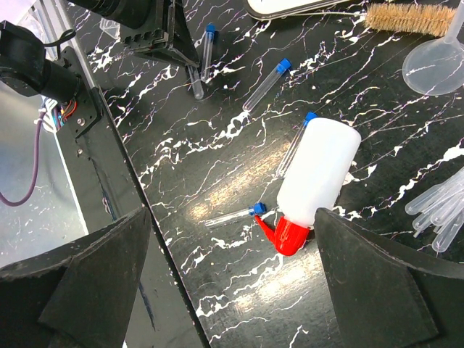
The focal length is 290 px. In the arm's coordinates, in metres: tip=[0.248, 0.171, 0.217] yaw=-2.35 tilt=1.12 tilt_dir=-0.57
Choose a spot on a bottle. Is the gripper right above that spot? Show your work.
Bottle: pixel (324, 155)
Going straight down, the gripper lands at: (294, 224)
Error right in the image ≈ 0.036 m
Error up in the image ≈ 0.067 m
Image right, in the arm's axes = (cos(yaw), sin(yaw)) = (cos(-2.35), sin(-2.35)) = (-0.703, -0.711)
Image up, in the arm's axes = (-sin(yaw), cos(yaw)) = (0.711, -0.703)
Move = error right × image right + error up × image up = 0.036 × (-0.703, -0.711) + 0.067 × (0.711, -0.703) = (0.022, -0.073) m
New position = tip + move = (0.248, 0.171) + (0.022, -0.073) = (0.270, 0.098) m
Length of the move = √(0.022² + (-0.073)²) = 0.076 m
Lined up (within 0.02 m)? 0.076 ≥ 0.02, so no
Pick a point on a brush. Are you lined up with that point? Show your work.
Brush: pixel (431, 19)
Going straight down, the gripper lands at: (294, 224)
Error right in the image ≈ 0.151 m
Error up in the image ≈ 0.207 m
Image right, in the arm's axes = (cos(yaw), sin(yaw)) = (cos(-2.35), sin(-2.35)) = (-0.703, -0.711)
Image up, in the arm's axes = (-sin(yaw), cos(yaw)) = (0.711, -0.703)
Move = error right × image right + error up × image up = 0.151 × (-0.703, -0.711) + 0.207 × (0.711, -0.703) = (0.041, -0.253) m
New position = tip + move = (0.248, 0.171) + (0.041, -0.253) = (0.289, -0.082) m
Length of the move = √(0.041² + (-0.253)²) = 0.256 m
Lined up (within 0.02 m)? 0.256 ≥ 0.02, so no
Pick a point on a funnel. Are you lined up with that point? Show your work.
Funnel: pixel (433, 65)
Going straight down, the gripper lands at: (294, 224)
Error right in the image ≈ 0.154 m
Error up in the image ≈ 0.167 m
Image right, in the arm's axes = (cos(yaw), sin(yaw)) = (cos(-2.35), sin(-2.35)) = (-0.703, -0.711)
Image up, in the arm's axes = (-sin(yaw), cos(yaw)) = (0.711, -0.703)
Move = error right × image right + error up × image up = 0.154 × (-0.703, -0.711) + 0.167 × (0.711, -0.703) = (0.010, -0.227) m
New position = tip + move = (0.248, 0.171) + (0.010, -0.227) = (0.258, -0.056) m
Length of the move = √(0.010² + (-0.227)²) = 0.227 m
Lined up (within 0.02 m)? 0.227 ≥ 0.02, so no
